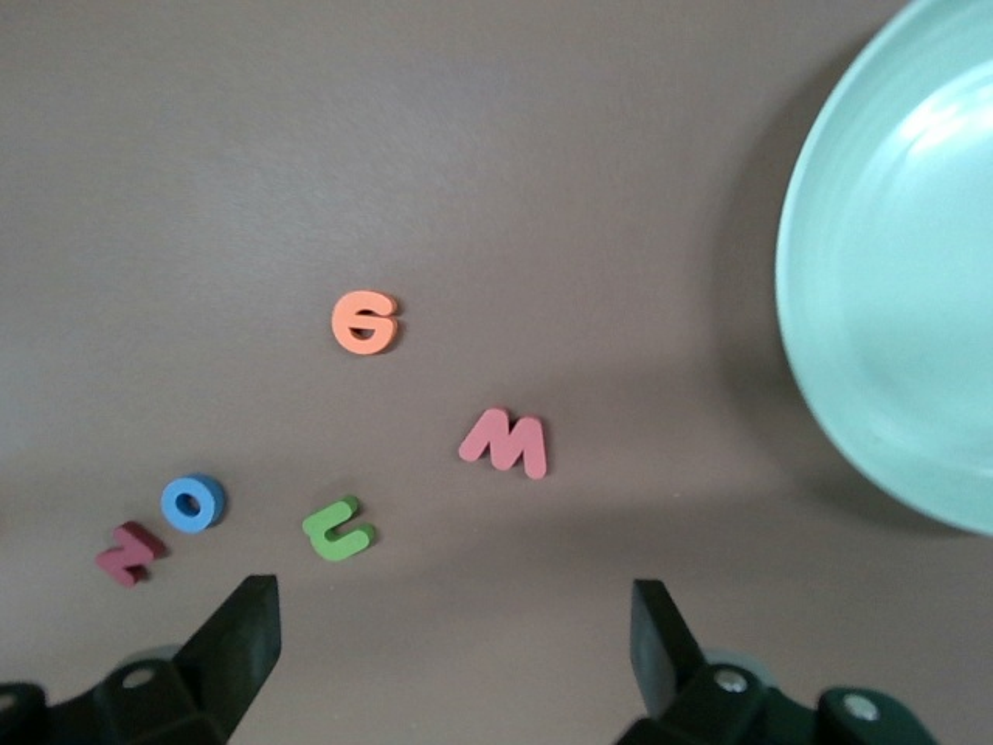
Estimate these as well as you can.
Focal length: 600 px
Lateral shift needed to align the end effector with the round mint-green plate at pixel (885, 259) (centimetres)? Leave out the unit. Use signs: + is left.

-15.2

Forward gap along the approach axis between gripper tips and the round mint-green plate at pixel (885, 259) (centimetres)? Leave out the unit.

6.3

